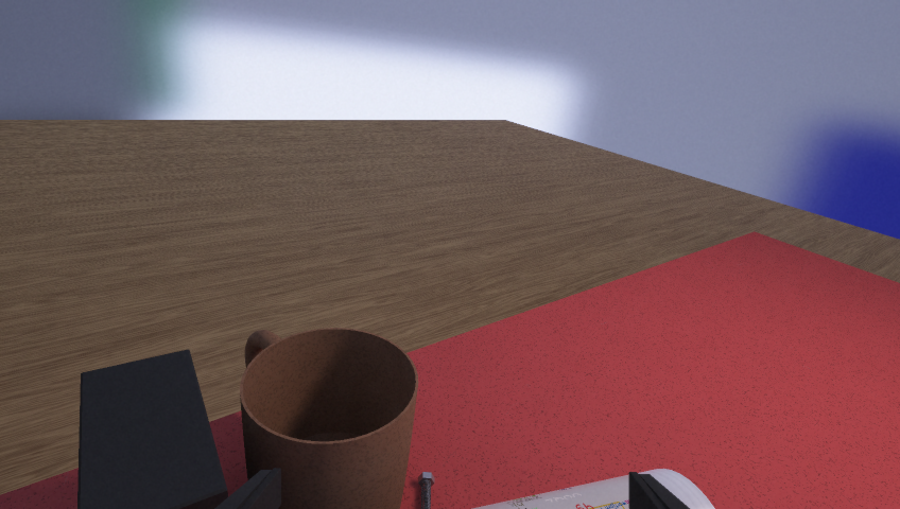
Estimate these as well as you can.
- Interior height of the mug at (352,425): 7.2 centimeters
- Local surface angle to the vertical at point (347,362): 0°
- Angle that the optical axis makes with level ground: 25°
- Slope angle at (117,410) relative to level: 0°
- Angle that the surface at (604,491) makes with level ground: 26°
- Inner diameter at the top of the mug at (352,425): 7.6 centimeters
